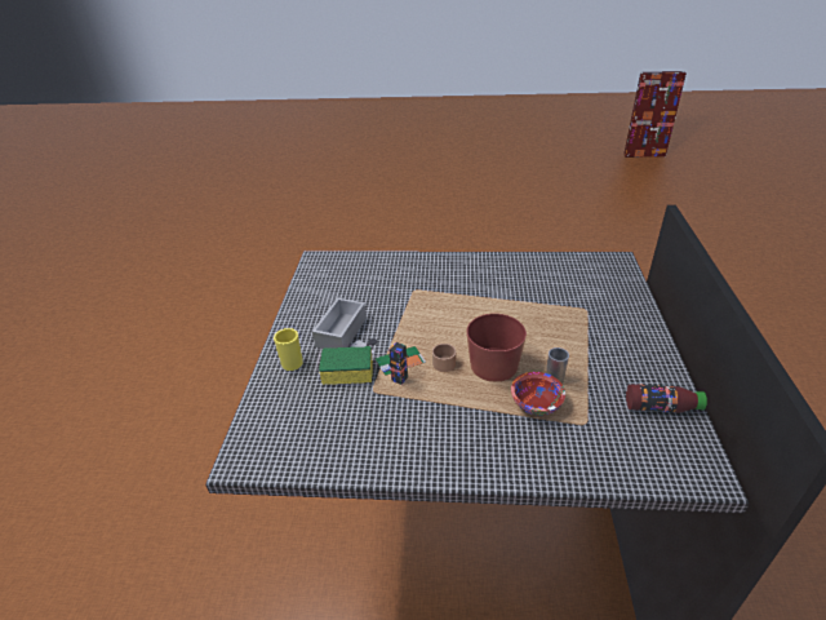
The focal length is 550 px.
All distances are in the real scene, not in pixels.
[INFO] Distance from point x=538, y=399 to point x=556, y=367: 66 mm
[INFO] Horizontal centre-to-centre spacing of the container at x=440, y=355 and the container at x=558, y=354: 208 mm
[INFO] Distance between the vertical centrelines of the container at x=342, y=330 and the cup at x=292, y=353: 126 mm
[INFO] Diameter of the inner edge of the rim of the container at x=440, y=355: 41 mm
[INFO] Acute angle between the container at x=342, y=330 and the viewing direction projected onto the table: 21 deg
